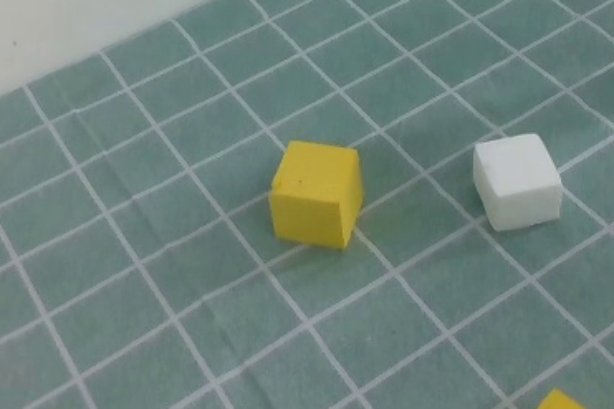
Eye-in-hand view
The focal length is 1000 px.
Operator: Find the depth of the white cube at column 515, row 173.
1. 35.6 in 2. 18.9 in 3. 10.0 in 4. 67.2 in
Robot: 2
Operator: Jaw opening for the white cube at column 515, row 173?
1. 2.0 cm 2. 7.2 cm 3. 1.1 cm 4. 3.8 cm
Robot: 4
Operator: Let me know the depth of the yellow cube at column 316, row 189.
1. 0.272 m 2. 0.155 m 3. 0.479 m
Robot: 3
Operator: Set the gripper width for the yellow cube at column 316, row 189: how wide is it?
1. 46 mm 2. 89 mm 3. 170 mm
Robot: 1
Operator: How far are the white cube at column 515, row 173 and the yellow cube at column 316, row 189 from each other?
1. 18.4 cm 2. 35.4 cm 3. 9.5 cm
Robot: 3
